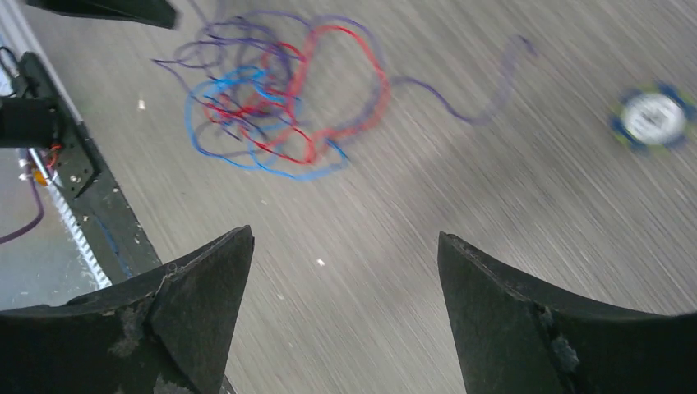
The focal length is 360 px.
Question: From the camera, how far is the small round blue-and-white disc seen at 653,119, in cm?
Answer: 21.2 cm

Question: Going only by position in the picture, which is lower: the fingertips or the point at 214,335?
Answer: the point at 214,335

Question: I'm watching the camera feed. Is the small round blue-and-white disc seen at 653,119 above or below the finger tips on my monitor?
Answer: above

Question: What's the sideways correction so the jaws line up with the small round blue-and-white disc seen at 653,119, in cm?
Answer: right by 18.6 cm

